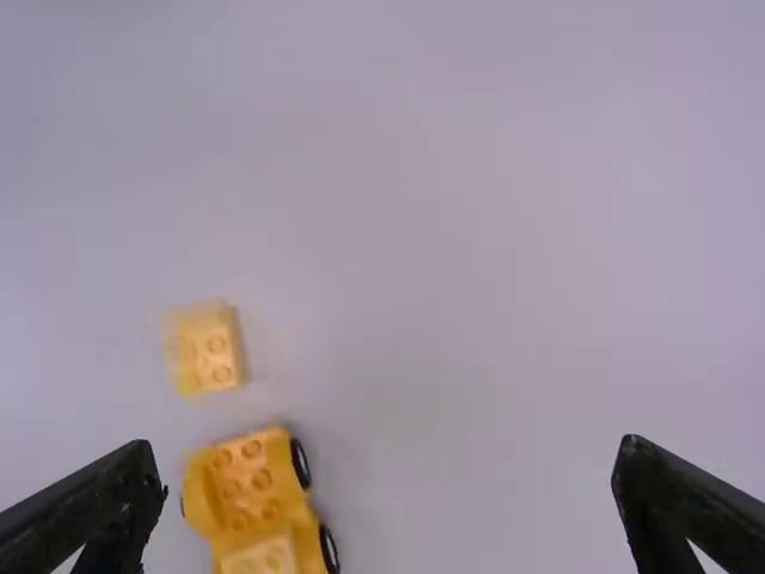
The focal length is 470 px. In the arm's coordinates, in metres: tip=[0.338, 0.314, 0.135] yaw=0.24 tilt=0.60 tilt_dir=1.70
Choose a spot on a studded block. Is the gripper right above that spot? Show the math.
Studded block: at (206, 349)
Spot straight below the gripper: (365, 399)
Offset right in the image ≈ -0.083 m
Offset up in the image ≈ 0.027 m
Image right, in the arm's axes = (cos(yaw), sin(yaw)) = (cos(0.24), sin(0.24)) = (0.971, 0.238)
Image up, in the arm's axes = (-sin(yaw), cos(yaw)) = (-0.238, 0.971)
Move = offset right × image right + offset up × image up = -0.083 × (0.971, 0.238) + 0.027 × (-0.238, 0.971) = (-0.087, 0.006) m
Target = tip + move = (0.338, 0.314) + (-0.087, 0.006) = (0.251, 0.320) m
Length of the move = √((-0.087)² + 0.006²) = 0.087 m
Lined up (within 0.02 m)? 0.087 ≥ 0.02, so no
